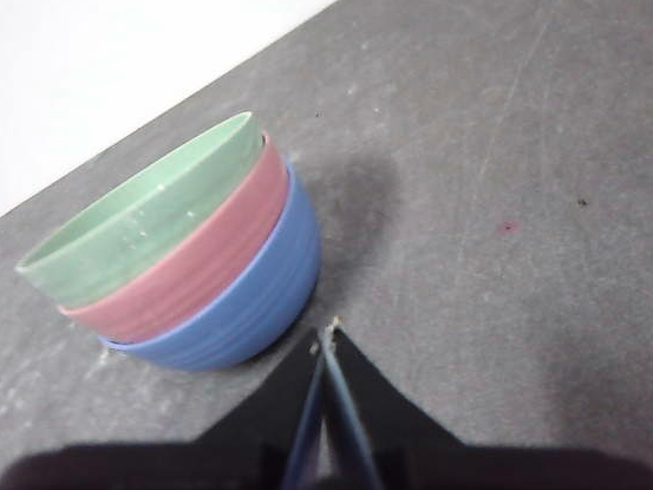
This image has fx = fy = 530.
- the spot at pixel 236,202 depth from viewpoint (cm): 25.1
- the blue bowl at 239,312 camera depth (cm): 26.3
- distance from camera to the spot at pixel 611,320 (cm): 21.9
